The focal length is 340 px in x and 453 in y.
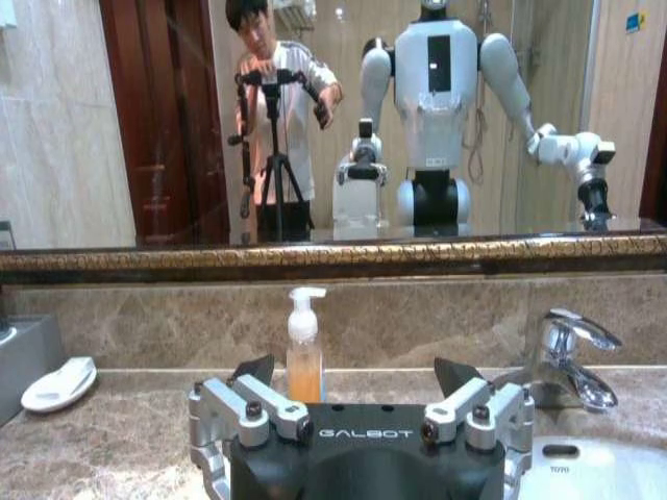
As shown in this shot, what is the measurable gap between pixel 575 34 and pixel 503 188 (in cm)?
90.6

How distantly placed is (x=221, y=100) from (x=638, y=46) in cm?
218.7

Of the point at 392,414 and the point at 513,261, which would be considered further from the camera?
the point at 513,261

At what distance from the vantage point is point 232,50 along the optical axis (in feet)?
6.15

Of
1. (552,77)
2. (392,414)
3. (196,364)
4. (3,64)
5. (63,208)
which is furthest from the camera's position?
(552,77)

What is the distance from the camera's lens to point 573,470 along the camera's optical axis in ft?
1.54

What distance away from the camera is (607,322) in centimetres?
54.9

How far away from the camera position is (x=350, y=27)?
9.202ft

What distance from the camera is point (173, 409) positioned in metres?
0.54

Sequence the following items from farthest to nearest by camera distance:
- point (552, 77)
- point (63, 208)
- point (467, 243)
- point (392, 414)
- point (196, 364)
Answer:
1. point (552, 77)
2. point (63, 208)
3. point (196, 364)
4. point (467, 243)
5. point (392, 414)

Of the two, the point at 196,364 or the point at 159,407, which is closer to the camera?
the point at 159,407

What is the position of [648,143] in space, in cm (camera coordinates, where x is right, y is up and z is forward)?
(150.5, 39.5, 163.3)

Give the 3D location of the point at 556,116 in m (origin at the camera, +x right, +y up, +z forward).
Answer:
(1.494, 0.700, 2.308)

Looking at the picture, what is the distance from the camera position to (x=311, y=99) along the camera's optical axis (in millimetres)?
1637

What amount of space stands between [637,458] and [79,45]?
1474 millimetres

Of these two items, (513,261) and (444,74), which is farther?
(444,74)

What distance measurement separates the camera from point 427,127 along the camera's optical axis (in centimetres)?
114.4

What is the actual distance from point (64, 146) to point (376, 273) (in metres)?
0.96

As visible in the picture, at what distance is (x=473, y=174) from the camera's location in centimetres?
275.0

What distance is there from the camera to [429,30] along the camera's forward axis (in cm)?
113.5

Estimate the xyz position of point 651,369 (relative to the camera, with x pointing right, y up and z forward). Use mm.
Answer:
(514, -145, 552)

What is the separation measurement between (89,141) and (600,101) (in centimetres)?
248.1
